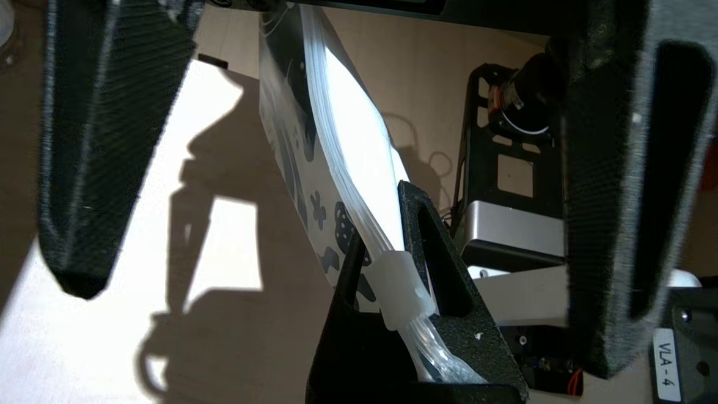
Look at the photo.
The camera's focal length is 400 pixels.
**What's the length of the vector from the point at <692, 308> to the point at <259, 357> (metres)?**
0.269 metres

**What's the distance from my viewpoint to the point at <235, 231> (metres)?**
0.268 metres

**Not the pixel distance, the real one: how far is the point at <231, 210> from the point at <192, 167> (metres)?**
0.040 metres

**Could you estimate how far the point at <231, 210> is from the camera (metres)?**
0.271 metres

